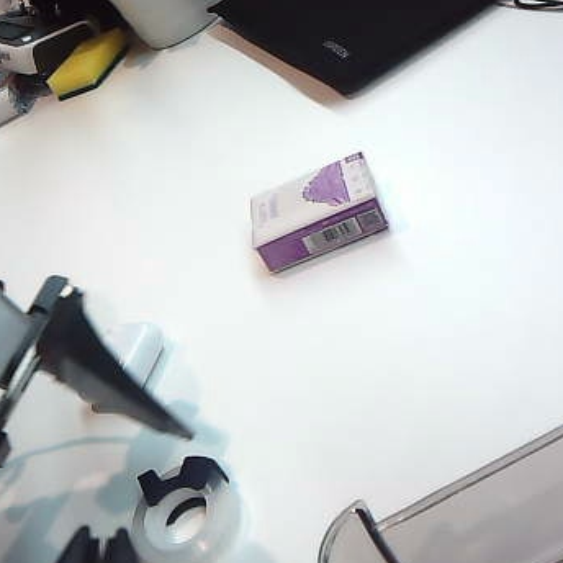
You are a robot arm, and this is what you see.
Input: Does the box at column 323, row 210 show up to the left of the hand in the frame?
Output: no
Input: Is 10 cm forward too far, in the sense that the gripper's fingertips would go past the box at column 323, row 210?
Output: no
